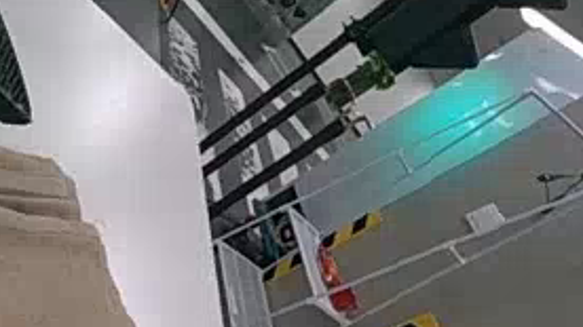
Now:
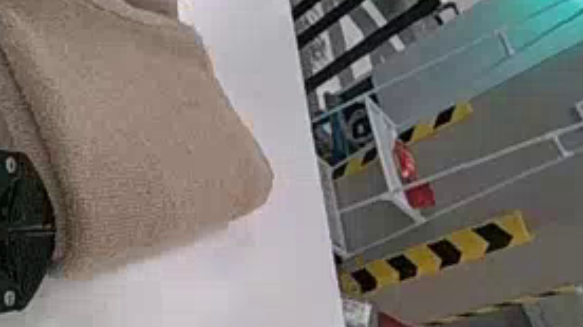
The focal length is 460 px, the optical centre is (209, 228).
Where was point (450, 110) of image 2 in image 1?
[364, 218]
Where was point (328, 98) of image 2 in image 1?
[256, 204]
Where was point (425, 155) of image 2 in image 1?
[346, 259]
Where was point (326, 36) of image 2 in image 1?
[255, 148]
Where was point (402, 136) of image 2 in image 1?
[324, 241]
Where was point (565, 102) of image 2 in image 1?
[458, 214]
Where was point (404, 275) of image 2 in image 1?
out of view
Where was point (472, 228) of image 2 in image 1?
out of view
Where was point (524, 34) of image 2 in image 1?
[421, 154]
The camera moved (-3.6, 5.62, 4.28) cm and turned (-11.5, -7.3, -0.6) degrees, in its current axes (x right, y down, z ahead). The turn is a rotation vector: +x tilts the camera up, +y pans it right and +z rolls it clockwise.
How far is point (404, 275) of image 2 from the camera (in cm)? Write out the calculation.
Same point in image 1: out of view, so can't triangulate
Depth by eye ≈ 203.9 cm
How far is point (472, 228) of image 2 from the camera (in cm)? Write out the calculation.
Same point in image 1: out of view, so can't triangulate
Depth by eye ≈ 184.9 cm
